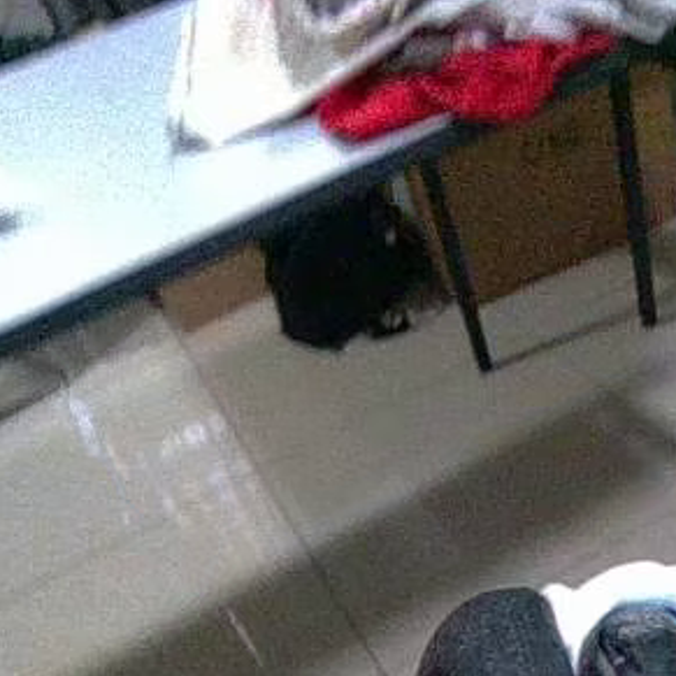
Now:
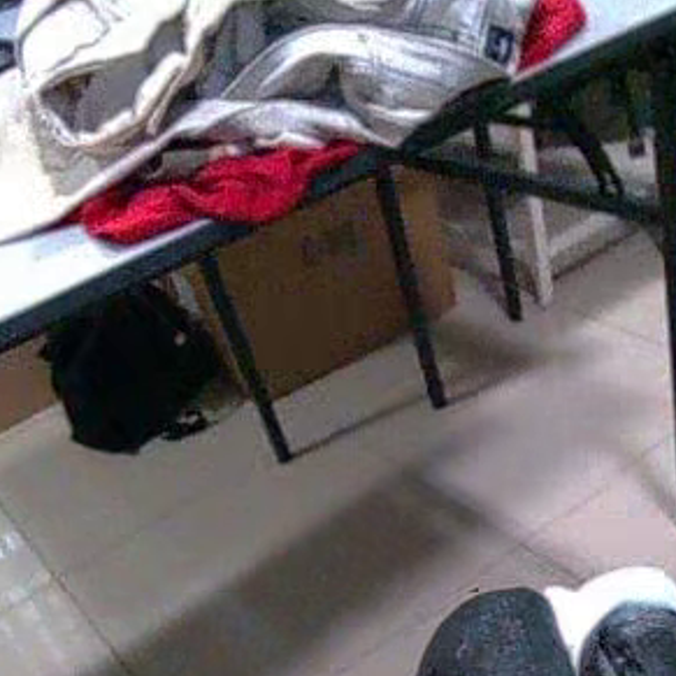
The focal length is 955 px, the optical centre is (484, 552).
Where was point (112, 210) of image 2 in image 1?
[350, 104]
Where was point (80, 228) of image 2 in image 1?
[315, 123]
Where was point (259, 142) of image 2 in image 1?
[508, 32]
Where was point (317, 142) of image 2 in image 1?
[569, 34]
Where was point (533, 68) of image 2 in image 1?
out of view
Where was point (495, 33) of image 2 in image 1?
out of view
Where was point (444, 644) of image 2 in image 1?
on the gripper
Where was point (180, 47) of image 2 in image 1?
out of view
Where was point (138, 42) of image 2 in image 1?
out of view
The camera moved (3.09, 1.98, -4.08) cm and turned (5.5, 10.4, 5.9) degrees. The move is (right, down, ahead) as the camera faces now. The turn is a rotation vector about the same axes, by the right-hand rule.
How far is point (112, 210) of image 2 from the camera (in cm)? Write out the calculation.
Match in image 1: (350, 104)
Lens distortion: small
With the camera's turn undone = (350, 104) rotated by (-5.5, -10.4, -5.9) degrees = (134, 218)
Shift in x = 134 - 112 = 22 px
Pixels from centre = 134 - 484 = -350 px
Depth = (focal length * move right - pixels from centre * move ahead) / shift = (955 * 3.09 - (-350) * (-4.08)) / 22 = (2950.95 - 1428) / 22 = 1522.95 / 22 = 69.2 cm
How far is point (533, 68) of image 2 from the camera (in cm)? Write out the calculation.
Match in image 1: out of view, so can't triangulate
Depth by eye ~ 81.6 cm
